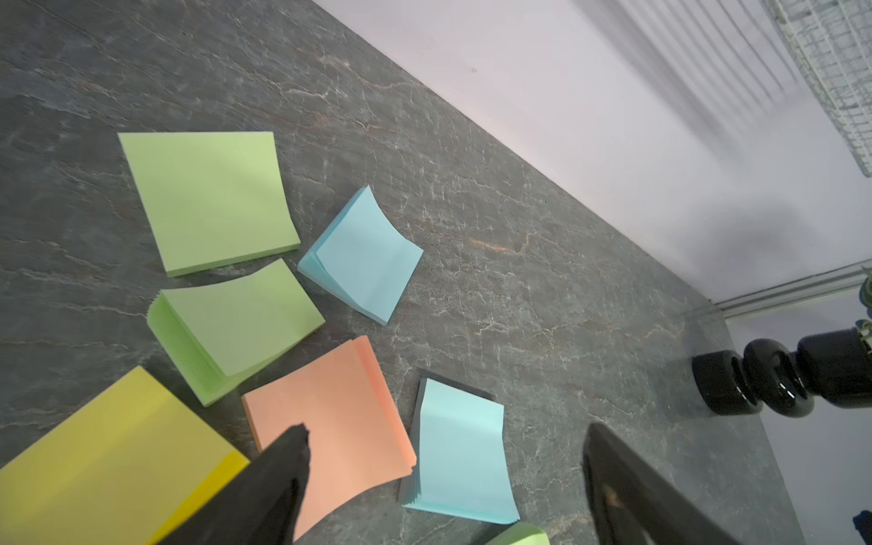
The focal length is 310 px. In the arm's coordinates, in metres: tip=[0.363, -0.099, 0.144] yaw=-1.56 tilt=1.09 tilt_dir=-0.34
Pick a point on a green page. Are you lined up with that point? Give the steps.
Green page: at (207, 178)
Where the gripper would land if lowered straight down: (335, 448)
Offset right in the picture ≈ -0.105 m
Offset up in the picture ≈ 0.138 m
Picture right, in the arm's axes = (cos(yaw), sin(yaw)) = (cos(-1.56), sin(-1.56)) = (0.011, -1.000)
Picture up, in the arm's axes = (-sin(yaw), cos(yaw)) = (1.000, 0.011)
Move = offset right × picture right + offset up × picture up = -0.105 × (0.011, -1.000) + 0.138 × (1.000, 0.011) = (0.137, 0.107) m
Target = tip + move = (0.363, -0.099) + (0.137, 0.107) = (0.500, 0.008) m
Distance to move = √(0.137² + 0.107²) = 0.174 m
Lined up (within 0.02 m)? 0.174 ≥ 0.02, so no
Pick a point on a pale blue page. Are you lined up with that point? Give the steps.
Pale blue page: at (464, 473)
Where the gripper would land if lowered straight down: (335, 448)
Offset right in the picture ≈ 0.088 m
Offset up in the picture ≈ -0.014 m
Picture right, in the arm's axes = (cos(yaw), sin(yaw)) = (cos(-1.56), sin(-1.56)) = (0.011, -1.000)
Picture up, in the arm's axes = (-sin(yaw), cos(yaw)) = (1.000, 0.011)
Move = offset right × picture right + offset up × picture up = 0.088 × (0.011, -1.000) + (-0.014) × (1.000, 0.011) = (-0.013, -0.088) m
Target = tip + move = (0.363, -0.099) + (-0.013, -0.088) = (0.350, -0.187) m
Distance to move = √((-0.013)² + (-0.088)²) = 0.089 m
Lined up (within 0.02 m)? 0.089 ≥ 0.02, so no
